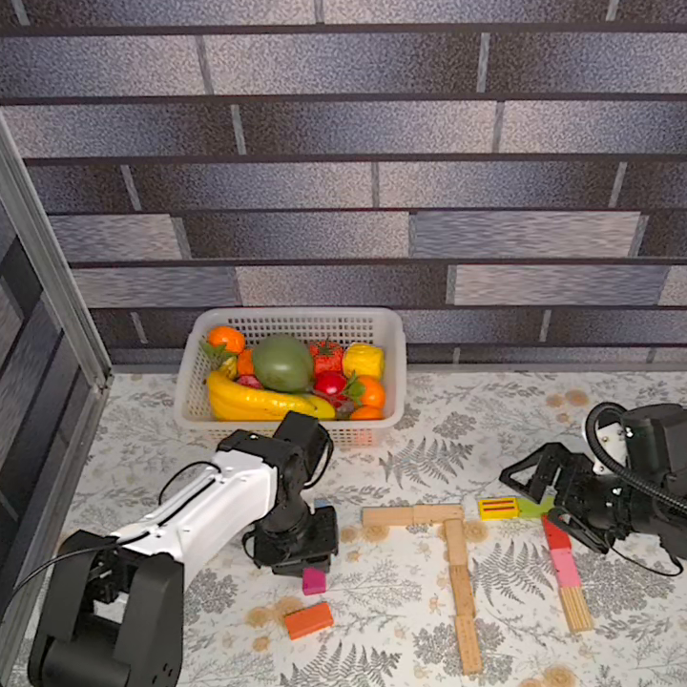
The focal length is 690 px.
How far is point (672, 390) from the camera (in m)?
1.209
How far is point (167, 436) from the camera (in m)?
1.142
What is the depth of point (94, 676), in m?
0.493
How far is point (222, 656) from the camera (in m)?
0.908
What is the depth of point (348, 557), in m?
1.001
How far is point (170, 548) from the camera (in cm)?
52.2
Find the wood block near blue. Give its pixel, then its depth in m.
(455, 531), 1.017 m
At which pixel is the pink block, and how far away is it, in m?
(567, 573), 0.974 m
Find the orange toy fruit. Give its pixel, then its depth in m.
(230, 337), 1.149 m
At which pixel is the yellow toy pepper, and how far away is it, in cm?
(367, 360), 116.0 cm
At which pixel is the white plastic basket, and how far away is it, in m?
(385, 326), 1.171 m
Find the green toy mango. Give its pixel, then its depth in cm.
(283, 364), 110.3 cm
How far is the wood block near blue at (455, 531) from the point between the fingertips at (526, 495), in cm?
22.2
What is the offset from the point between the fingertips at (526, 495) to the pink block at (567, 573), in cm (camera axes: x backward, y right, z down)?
-15.5, 8.7, 12.4
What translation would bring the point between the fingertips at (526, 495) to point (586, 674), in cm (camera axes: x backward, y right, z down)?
-7.6, 9.2, 23.8
